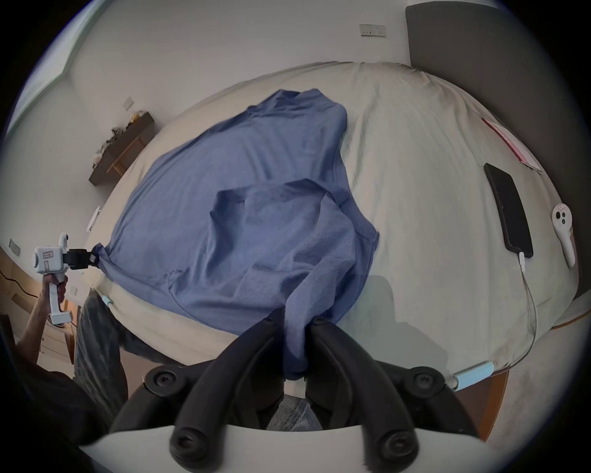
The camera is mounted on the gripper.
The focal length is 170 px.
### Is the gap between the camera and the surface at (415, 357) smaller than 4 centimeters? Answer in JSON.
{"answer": false}

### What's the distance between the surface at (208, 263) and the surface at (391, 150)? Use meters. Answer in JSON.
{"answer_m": 0.301}

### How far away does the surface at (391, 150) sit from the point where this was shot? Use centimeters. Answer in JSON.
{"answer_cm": 22.1}

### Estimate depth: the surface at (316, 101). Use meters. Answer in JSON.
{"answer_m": 0.344}

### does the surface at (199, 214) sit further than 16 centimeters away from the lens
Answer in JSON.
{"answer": true}

